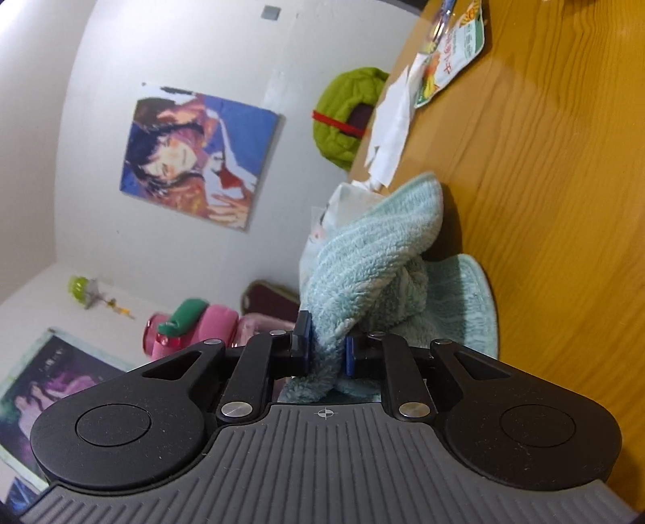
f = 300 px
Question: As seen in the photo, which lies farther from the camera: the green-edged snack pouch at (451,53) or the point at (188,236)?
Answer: the point at (188,236)

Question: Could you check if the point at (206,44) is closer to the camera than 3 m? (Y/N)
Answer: Y

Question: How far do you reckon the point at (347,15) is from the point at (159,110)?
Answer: 1.2 m

